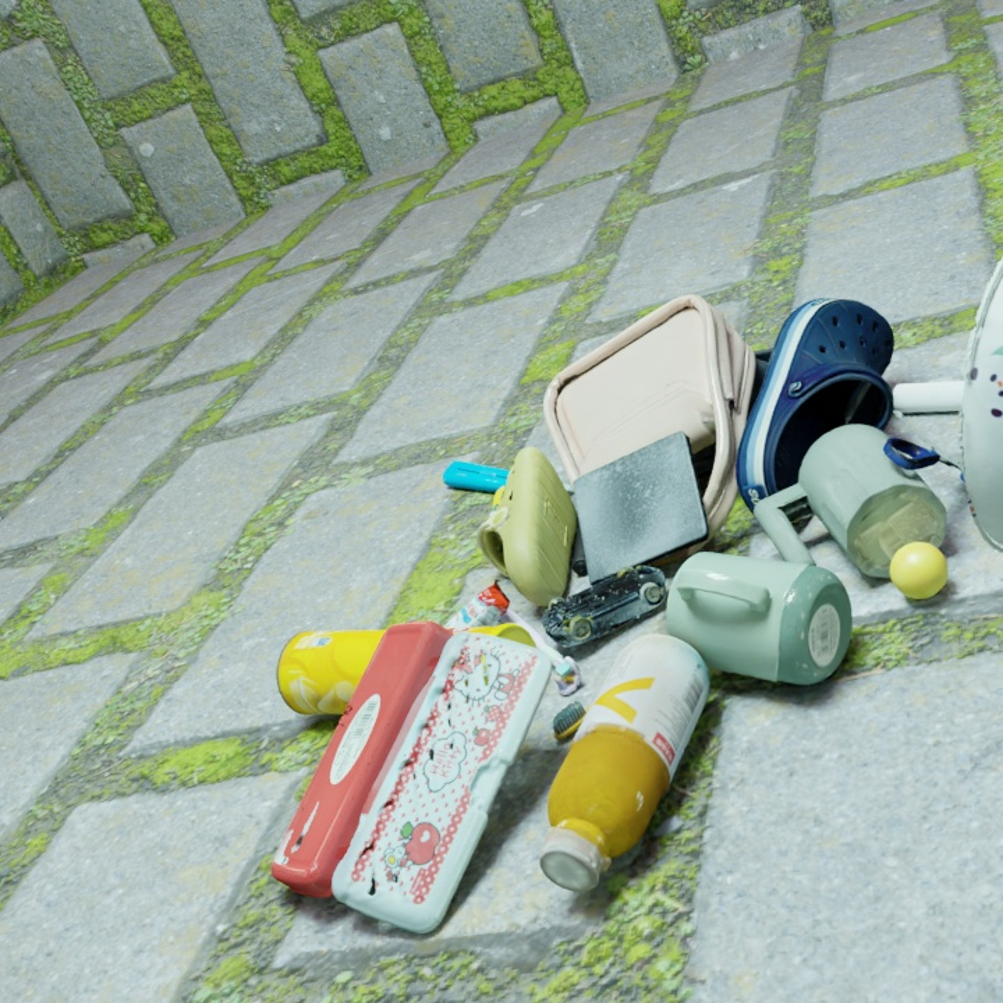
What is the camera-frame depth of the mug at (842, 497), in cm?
96.5
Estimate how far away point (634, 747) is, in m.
0.783
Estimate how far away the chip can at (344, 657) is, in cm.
99.6
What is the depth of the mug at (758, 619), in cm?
87.1
